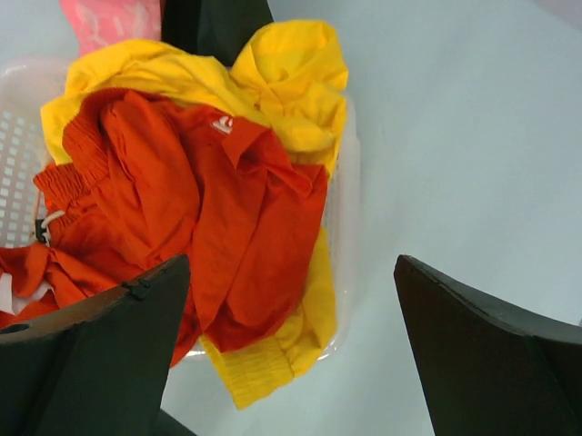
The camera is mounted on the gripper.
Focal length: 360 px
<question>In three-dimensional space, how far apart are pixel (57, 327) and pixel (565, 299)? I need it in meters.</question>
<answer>0.521 m.</answer>
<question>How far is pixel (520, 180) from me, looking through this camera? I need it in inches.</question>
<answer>17.6 in.</answer>
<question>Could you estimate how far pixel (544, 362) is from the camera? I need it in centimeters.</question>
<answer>6.0 cm.</answer>
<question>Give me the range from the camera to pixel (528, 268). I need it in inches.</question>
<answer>16.8 in.</answer>
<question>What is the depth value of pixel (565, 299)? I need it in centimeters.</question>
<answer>42.2 cm.</answer>
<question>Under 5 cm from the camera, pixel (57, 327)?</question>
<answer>No.</answer>
